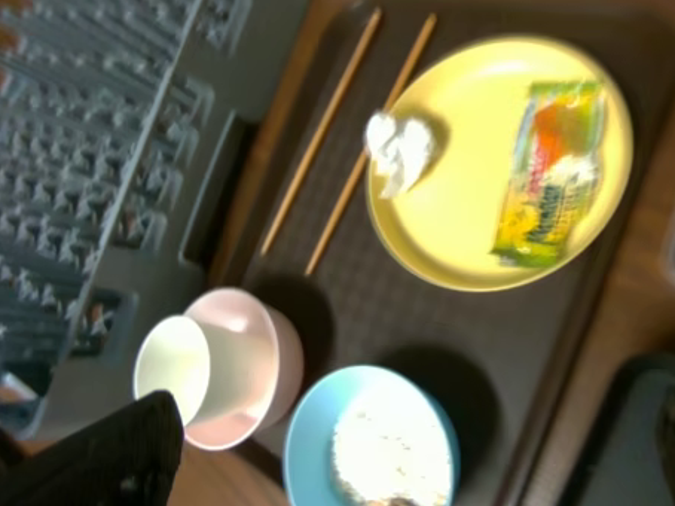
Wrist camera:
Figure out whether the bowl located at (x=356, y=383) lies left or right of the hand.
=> left
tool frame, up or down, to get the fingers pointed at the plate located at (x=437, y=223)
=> down
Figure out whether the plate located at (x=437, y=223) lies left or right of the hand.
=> right
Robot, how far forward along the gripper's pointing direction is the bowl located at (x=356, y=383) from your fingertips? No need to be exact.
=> about 20 cm
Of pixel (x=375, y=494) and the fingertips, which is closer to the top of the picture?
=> the fingertips
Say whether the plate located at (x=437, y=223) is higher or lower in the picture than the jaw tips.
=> higher
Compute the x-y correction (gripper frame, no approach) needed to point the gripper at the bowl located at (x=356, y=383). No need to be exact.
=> 4 cm to the left; 15 cm down
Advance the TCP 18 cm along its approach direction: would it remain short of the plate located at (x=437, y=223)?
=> yes
